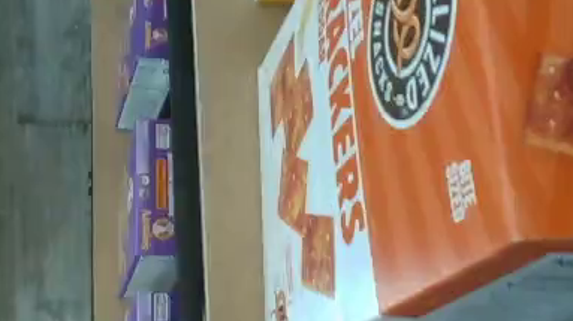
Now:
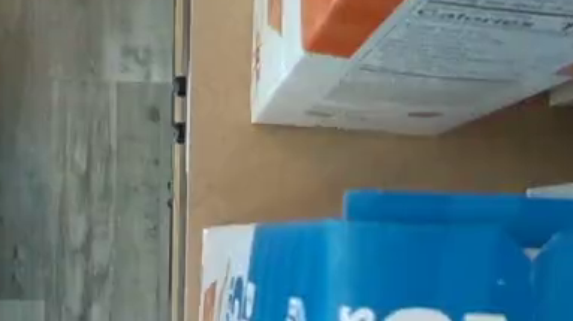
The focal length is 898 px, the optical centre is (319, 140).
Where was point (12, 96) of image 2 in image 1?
out of view
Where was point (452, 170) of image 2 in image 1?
out of view
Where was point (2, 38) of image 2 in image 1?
out of view
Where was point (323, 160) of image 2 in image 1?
out of view
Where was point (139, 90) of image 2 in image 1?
out of view
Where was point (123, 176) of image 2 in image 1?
out of view
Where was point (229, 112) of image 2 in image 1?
out of view
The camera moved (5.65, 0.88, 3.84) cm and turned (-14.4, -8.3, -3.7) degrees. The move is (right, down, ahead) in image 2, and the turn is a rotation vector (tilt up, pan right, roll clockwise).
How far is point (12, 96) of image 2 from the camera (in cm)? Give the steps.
Match in image 1: out of view, so can't triangulate
Depth by eye ≈ 102.5 cm
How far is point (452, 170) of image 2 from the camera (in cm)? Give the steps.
Match in image 1: out of view, so can't triangulate
Depth by eye ≈ 34.7 cm
